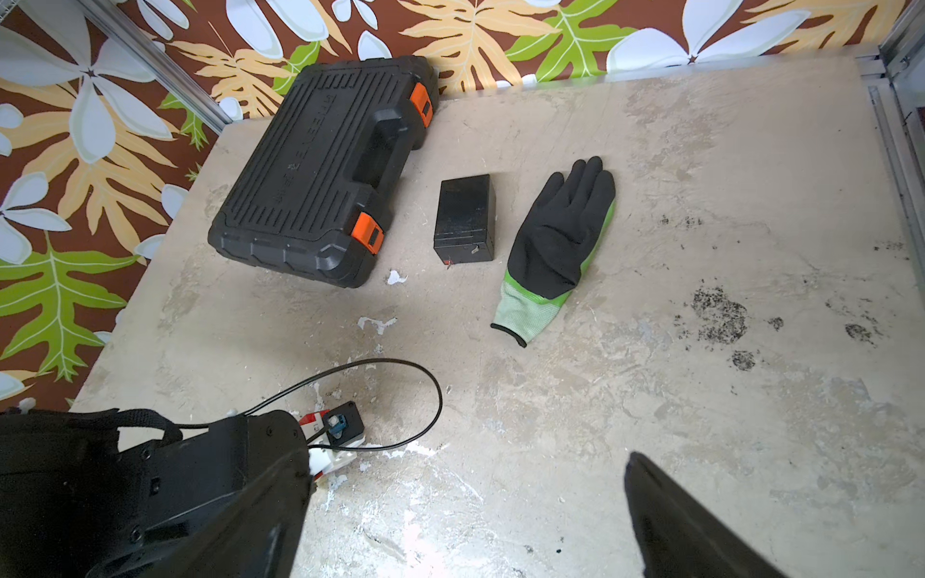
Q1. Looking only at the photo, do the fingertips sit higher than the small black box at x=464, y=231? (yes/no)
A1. no

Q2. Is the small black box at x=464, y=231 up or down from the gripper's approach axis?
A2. down

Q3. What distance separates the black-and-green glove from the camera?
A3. 38.8 centimetres

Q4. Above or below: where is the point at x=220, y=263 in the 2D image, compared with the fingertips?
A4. above

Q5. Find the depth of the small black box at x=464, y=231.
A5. 40.3 centimetres

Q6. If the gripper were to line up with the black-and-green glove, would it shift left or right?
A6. right

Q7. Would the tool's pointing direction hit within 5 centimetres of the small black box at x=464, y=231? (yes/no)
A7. yes

